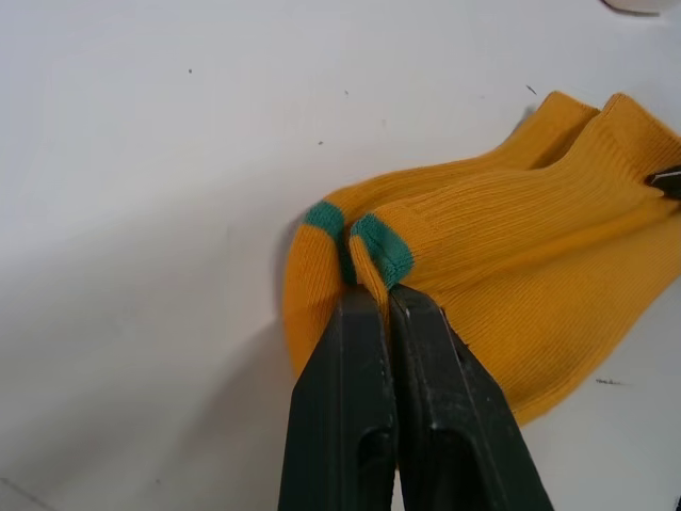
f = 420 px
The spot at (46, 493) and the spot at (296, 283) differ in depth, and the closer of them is the spot at (46, 493).
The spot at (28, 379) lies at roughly 82 mm from the camera.
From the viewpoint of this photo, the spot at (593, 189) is 152 mm away.
